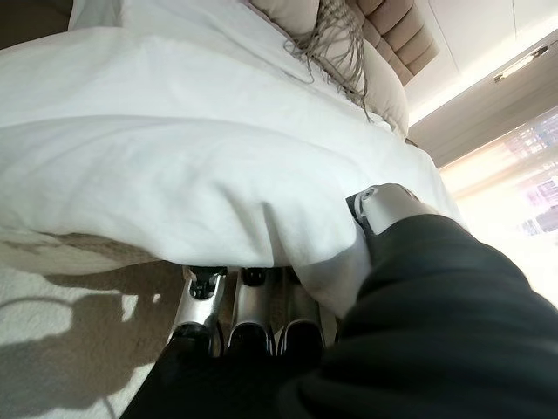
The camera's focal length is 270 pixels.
Q: From the camera's point of view, is pixel column 255, row 314 more than 4 cm away? Return a boolean.
A: true
Q: When you look at this photo, can you tell me which of the two, pixel column 229, row 220 or pixel column 53, row 287, is positioned farther away from the camera that took it?
A: pixel column 53, row 287
Q: Which lies at the greater depth: pixel column 241, row 111 or pixel column 318, row 262?
A: pixel column 241, row 111
